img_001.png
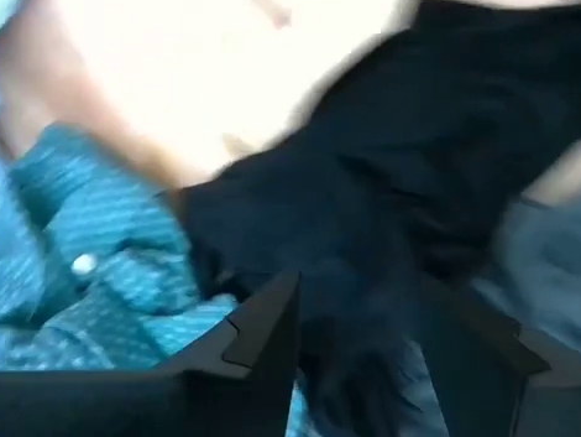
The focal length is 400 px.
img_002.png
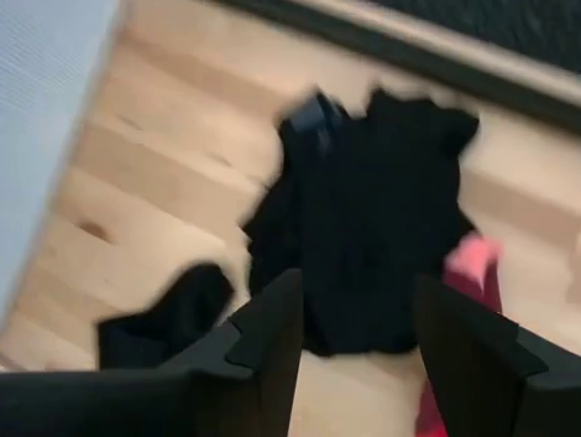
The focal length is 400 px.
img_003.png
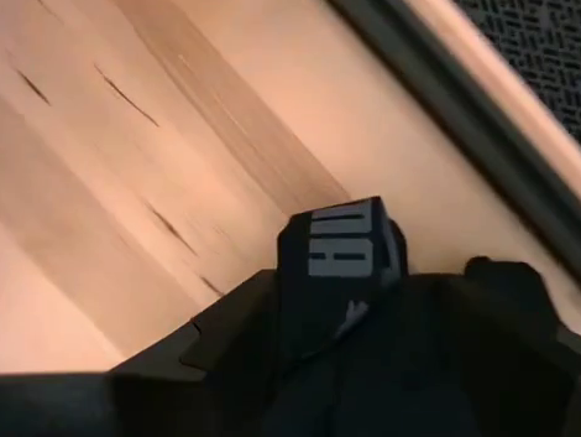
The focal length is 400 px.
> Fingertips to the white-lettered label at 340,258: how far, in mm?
About 40 mm.
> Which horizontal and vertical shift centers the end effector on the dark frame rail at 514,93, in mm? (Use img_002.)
131 mm right; 41 mm up.
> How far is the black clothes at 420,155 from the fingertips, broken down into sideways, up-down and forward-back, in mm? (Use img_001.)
36 mm right; 17 mm up; 95 mm forward.
